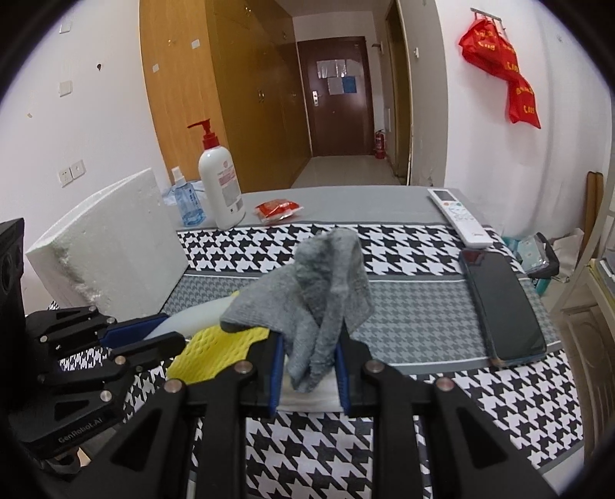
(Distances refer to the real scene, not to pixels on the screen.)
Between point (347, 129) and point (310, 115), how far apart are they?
2.038 ft

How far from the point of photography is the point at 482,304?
0.19 metres

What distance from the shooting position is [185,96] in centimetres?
107.4

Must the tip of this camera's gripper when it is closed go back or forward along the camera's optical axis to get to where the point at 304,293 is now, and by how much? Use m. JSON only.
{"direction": "back", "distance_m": 0.027}

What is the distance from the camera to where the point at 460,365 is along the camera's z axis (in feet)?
0.52

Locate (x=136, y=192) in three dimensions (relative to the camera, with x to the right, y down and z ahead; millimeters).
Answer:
(-202, -81, 215)

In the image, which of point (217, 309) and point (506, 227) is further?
point (506, 227)

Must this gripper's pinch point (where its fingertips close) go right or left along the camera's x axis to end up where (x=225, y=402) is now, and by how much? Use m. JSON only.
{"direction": "left", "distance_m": 0.027}

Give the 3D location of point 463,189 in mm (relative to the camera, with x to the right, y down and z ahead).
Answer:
(878, -405, 1072)

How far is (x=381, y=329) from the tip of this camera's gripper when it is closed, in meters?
0.11

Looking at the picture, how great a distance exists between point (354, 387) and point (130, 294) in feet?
0.84

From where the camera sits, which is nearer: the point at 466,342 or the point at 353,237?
the point at 353,237

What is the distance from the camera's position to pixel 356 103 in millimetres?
2949

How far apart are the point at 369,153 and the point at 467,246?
3683mm

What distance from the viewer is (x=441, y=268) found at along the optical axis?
0.26 m

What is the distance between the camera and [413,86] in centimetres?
129.3

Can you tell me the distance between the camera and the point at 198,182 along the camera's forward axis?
1.42m

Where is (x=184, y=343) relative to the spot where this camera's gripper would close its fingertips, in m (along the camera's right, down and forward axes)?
(-0.083, 0.019, 0.005)

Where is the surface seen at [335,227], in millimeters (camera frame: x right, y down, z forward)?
(43, -53, 360)

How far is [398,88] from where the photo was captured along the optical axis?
1.86 metres

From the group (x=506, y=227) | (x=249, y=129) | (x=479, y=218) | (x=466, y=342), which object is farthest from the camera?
(x=249, y=129)

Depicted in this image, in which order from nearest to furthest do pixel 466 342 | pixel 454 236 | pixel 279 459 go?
pixel 279 459 < pixel 466 342 < pixel 454 236

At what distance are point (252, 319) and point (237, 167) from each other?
154.4 centimetres

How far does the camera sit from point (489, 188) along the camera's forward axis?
101.5cm

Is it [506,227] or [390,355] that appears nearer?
[390,355]

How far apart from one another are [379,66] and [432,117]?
2.45 metres

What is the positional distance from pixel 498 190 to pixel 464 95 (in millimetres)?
591
